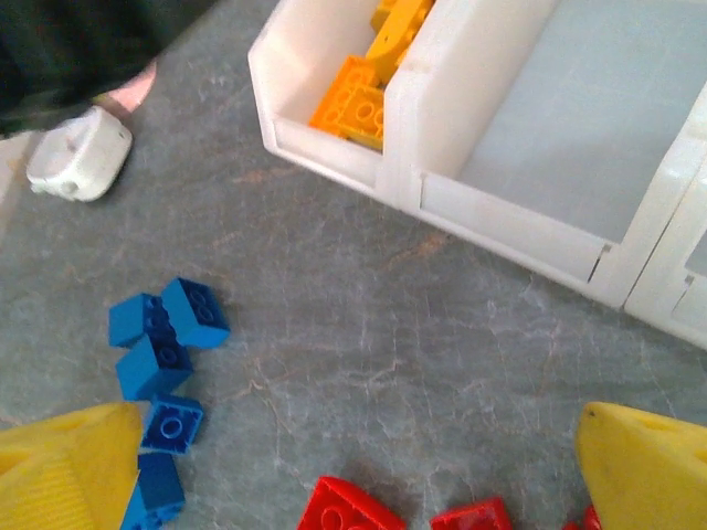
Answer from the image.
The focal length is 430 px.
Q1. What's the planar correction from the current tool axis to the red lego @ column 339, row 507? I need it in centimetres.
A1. left 1.0 and down 14.0

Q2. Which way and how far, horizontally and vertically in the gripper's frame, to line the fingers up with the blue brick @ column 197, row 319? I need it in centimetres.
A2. left 10.9 and down 9.0

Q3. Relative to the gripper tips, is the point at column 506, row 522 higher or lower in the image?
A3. lower

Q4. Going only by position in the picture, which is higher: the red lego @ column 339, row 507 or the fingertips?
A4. the fingertips

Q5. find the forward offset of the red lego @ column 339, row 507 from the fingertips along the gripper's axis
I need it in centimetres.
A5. 7.6

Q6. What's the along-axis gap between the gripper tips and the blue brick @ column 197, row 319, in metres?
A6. 0.176

